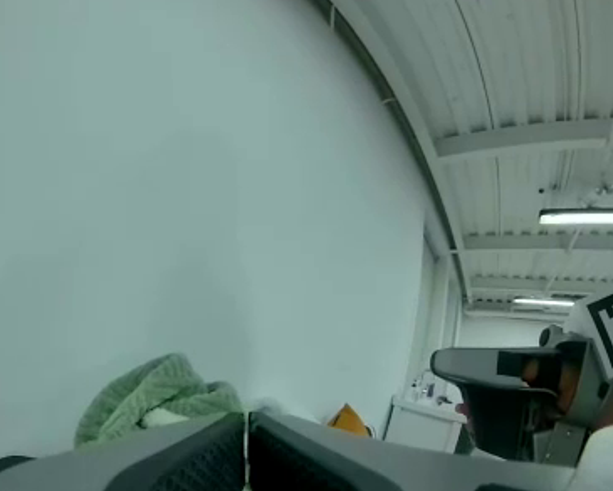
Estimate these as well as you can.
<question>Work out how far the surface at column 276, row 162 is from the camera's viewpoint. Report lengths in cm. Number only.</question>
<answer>77.2</answer>
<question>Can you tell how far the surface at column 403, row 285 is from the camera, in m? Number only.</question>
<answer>1.734</answer>
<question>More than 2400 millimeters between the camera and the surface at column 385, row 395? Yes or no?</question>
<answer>No.</answer>
